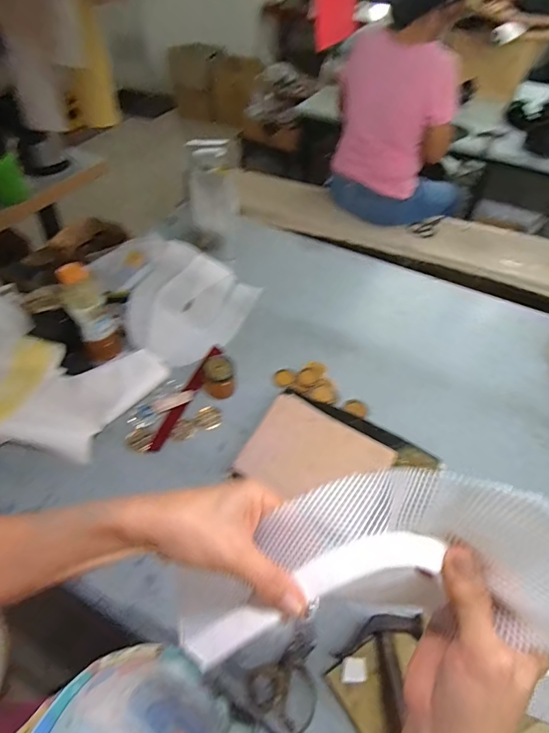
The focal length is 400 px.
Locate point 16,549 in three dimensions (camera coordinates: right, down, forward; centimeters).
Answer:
(-18.3, 12.9, 28.4)

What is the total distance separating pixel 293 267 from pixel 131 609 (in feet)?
2.556

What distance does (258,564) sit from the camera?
278 millimetres

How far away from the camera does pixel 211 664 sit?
29.2 centimetres

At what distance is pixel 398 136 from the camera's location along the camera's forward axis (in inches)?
51.31

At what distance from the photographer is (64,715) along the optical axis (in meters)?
0.245

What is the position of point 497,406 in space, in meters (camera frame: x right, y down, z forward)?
(0.425, 0.076, 0.765)

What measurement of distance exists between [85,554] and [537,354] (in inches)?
36.75

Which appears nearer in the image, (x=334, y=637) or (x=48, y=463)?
(x=334, y=637)

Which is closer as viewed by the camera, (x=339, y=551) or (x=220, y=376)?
(x=339, y=551)

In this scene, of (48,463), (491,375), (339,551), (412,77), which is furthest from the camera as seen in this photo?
(412,77)

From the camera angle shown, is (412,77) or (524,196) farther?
(524,196)

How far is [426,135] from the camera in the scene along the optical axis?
127.6 cm

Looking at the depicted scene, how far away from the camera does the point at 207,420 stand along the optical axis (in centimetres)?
73.0

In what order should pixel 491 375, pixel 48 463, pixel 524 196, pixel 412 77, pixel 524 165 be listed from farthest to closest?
pixel 524 196 > pixel 524 165 > pixel 412 77 > pixel 491 375 > pixel 48 463

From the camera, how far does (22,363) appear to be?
777 mm

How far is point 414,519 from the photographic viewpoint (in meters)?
0.270

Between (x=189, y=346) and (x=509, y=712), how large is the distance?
702 mm

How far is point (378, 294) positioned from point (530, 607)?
0.840m

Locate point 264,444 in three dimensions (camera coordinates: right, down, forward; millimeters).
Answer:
(-17, 130, 671)

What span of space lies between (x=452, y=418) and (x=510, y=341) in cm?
30.5

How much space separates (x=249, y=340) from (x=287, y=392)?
0.188 metres

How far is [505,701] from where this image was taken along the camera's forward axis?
228 millimetres
